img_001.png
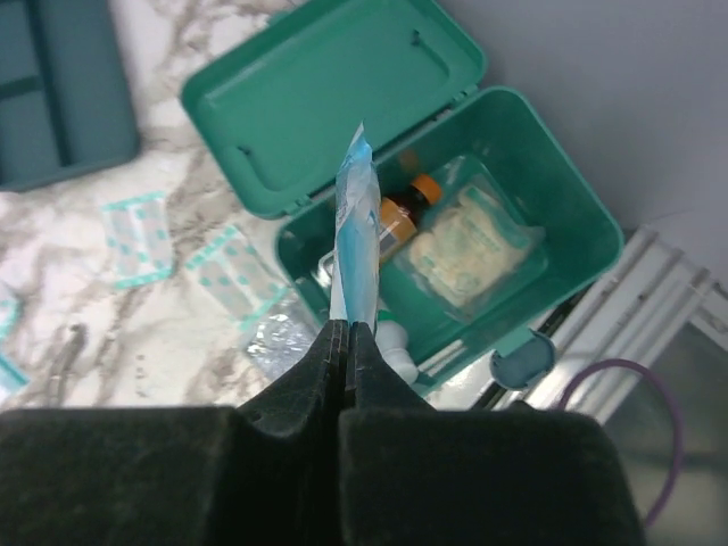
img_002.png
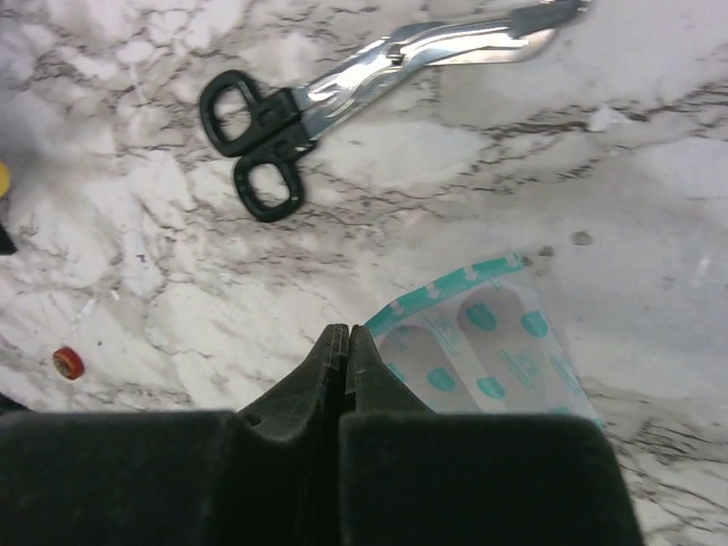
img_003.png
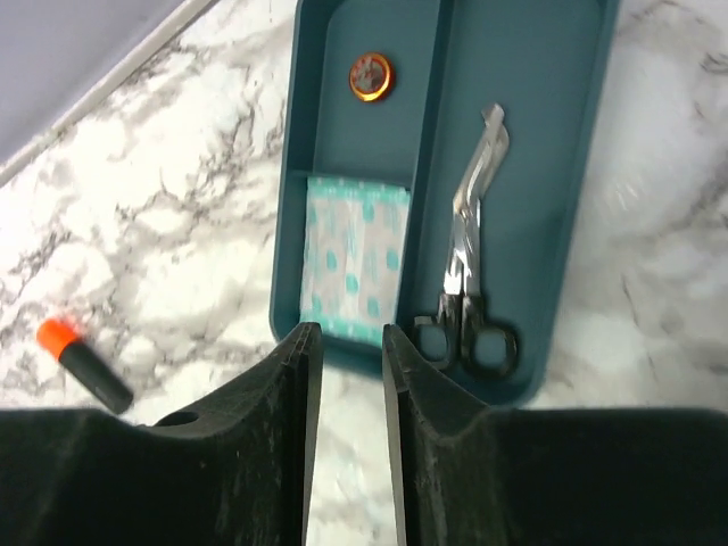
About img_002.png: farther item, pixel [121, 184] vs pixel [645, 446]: pixel [121, 184]
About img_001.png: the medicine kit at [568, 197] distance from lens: 34.2 cm
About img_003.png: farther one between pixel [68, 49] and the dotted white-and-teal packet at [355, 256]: pixel [68, 49]
